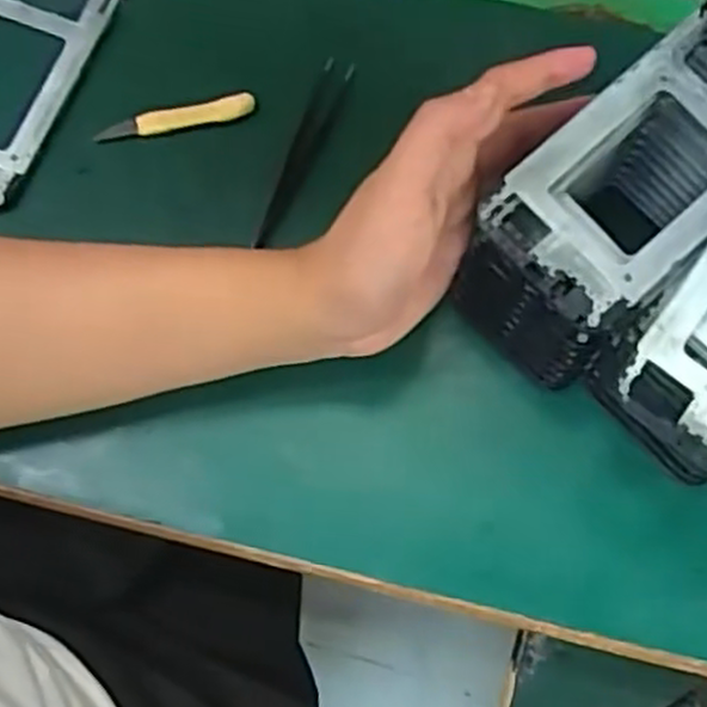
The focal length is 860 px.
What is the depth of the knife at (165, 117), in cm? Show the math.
Opposite edges: (94, 137), (256, 103)
True size parallel to the image plane ≈ 8.2 cm
Size in the image = sqrt((256 - 94)^2 + (137 - 103)^2) = 166 px
Distance = focal length * true size / size in the image = 860 * 8.2 / 166 = 42.5 cm
